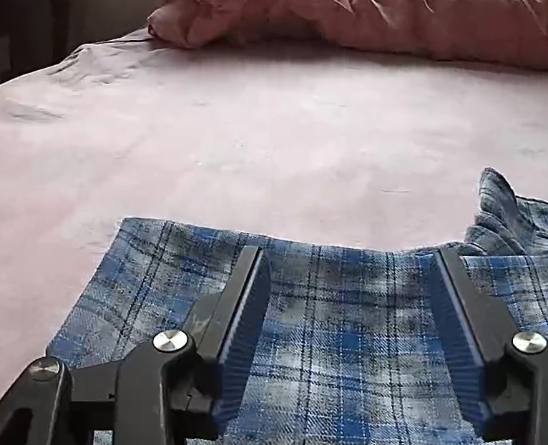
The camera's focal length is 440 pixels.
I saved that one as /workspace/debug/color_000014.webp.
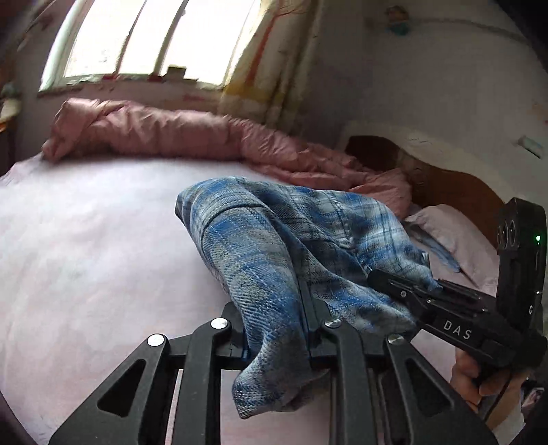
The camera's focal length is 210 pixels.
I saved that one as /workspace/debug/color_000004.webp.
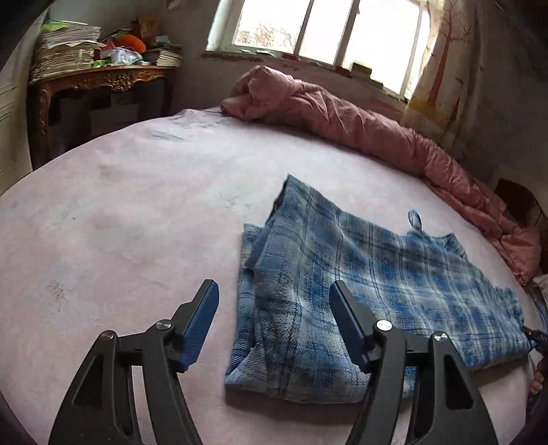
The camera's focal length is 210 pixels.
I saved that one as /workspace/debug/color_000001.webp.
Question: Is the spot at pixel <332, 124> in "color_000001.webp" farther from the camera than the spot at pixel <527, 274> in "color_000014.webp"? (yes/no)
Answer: yes

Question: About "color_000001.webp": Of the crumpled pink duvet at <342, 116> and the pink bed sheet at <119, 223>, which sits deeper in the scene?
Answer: the crumpled pink duvet

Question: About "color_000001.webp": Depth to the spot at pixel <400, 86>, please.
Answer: 936 mm

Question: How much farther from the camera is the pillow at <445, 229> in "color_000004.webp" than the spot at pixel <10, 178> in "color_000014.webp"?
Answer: 216 mm

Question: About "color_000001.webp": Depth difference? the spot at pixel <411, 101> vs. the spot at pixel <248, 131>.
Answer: 222 mm

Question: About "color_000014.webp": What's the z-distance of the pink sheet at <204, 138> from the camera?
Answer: 464 mm

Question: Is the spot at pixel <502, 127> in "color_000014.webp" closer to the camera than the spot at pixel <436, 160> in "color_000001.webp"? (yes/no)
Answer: yes

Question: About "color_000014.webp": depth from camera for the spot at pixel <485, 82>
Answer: 687 mm

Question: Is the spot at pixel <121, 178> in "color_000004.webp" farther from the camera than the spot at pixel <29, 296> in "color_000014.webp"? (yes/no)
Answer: yes

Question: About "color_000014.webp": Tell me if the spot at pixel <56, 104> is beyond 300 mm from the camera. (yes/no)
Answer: yes

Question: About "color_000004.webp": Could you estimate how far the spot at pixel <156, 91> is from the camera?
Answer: 826 mm

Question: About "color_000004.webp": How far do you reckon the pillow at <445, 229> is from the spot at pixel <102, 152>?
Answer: 1366 mm

